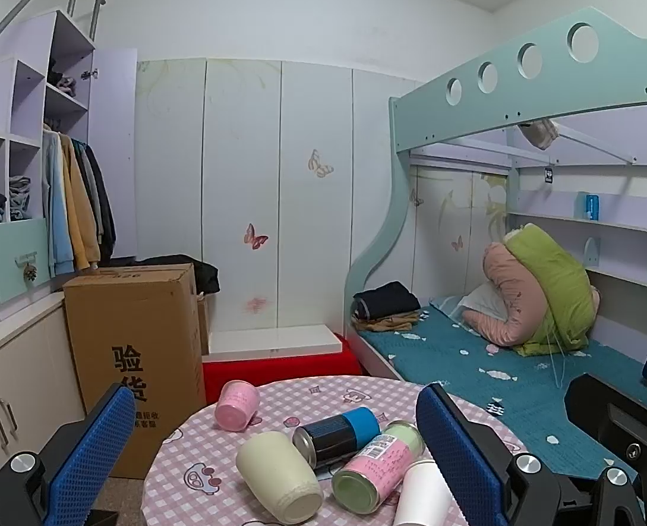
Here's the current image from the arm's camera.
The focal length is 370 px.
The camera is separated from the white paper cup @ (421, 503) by 0.317 m.
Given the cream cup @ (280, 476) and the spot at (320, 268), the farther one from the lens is the spot at (320, 268).
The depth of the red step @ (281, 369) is 1.576 m.
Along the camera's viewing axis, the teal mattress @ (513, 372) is 1.303 m out.
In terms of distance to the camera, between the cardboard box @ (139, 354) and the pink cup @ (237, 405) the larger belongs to the cardboard box.
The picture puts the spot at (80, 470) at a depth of 0.064 m.
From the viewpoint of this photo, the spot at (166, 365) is 1.115 m away.
